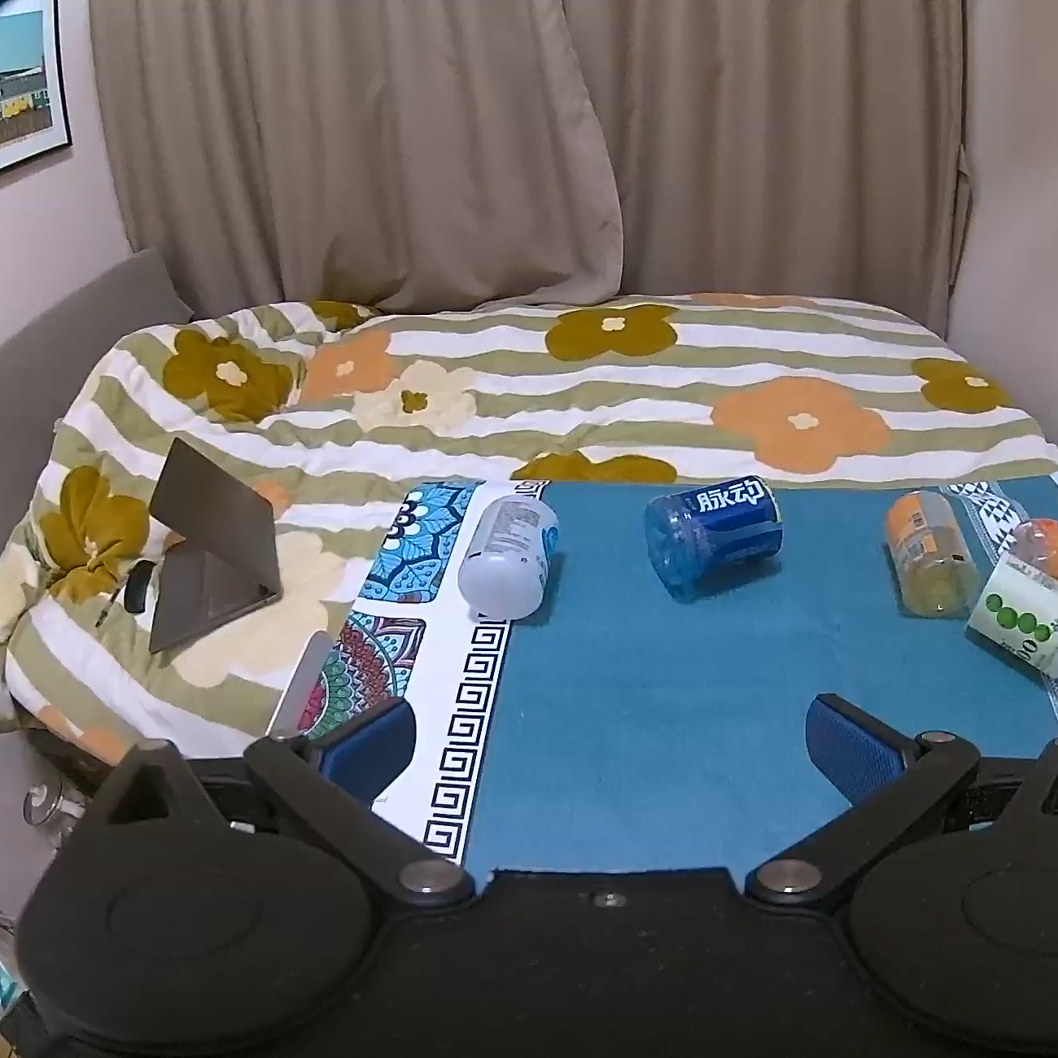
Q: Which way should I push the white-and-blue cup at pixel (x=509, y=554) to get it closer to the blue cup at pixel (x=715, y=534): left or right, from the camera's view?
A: right
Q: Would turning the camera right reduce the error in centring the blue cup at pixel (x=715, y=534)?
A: yes
